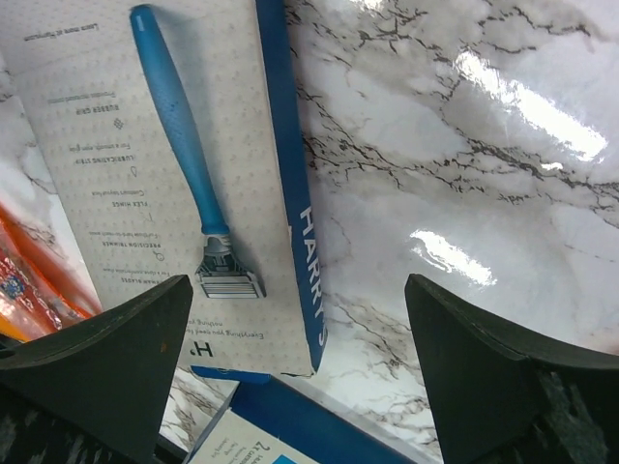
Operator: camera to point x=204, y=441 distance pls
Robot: About 22.6 centimetres.
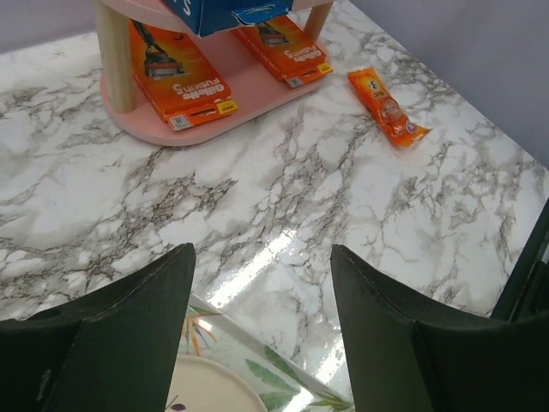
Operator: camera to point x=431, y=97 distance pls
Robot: About 68.5 centimetres.
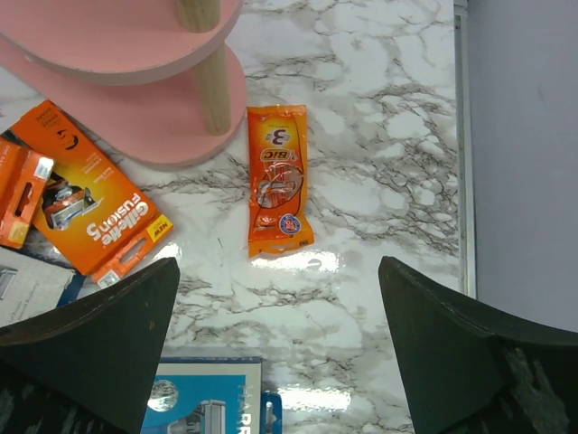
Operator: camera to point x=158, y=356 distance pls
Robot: About 12.7 centimetres.
